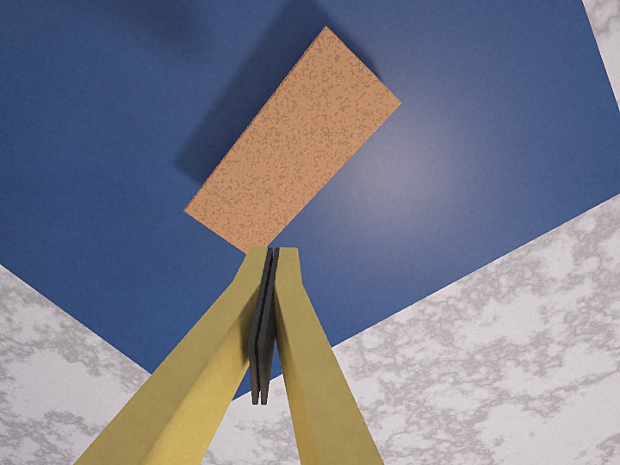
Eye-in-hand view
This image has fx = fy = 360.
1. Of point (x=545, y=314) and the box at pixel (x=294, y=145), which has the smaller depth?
The box at pixel (x=294, y=145).
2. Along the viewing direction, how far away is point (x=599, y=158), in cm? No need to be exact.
25cm.
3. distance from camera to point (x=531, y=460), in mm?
414mm.
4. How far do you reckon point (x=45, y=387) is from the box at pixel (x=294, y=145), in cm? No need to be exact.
36cm.
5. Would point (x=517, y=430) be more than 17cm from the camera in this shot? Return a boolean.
True
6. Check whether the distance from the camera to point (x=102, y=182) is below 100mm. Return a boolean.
False
